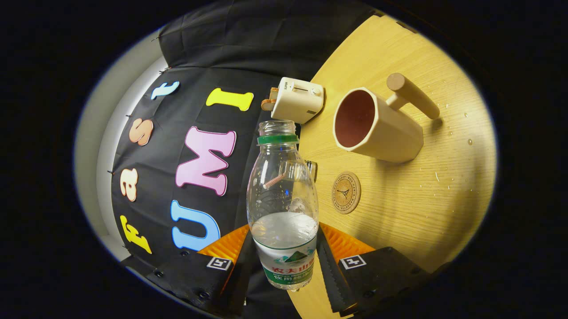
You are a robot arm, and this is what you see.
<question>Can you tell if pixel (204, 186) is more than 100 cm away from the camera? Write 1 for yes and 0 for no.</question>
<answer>0</answer>
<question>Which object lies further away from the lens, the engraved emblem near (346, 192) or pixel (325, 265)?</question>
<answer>the engraved emblem near (346, 192)</answer>
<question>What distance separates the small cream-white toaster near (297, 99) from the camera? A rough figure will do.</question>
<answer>40 cm</answer>
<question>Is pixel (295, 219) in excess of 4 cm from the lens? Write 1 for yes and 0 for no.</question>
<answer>1</answer>
